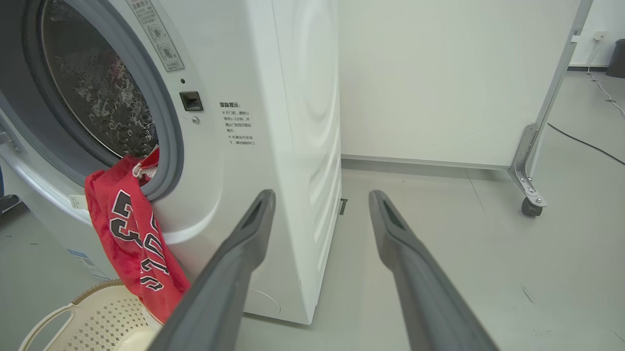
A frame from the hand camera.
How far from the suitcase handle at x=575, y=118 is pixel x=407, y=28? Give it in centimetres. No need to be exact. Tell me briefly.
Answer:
The camera can't see the suitcase handle from here.
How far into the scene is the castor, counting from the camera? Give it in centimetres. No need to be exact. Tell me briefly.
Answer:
From where the picture was taken, the castor is about 65 centimetres away.
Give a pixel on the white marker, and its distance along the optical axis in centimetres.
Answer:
No white marker in view, so I can't say.
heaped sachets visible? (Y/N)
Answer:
N.
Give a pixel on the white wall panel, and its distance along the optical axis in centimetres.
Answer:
x=440, y=83, 69 centimetres
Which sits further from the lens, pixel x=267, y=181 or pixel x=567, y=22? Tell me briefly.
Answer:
Of pixel x=567, y=22 and pixel x=267, y=181, the one farther from the camera is pixel x=567, y=22.
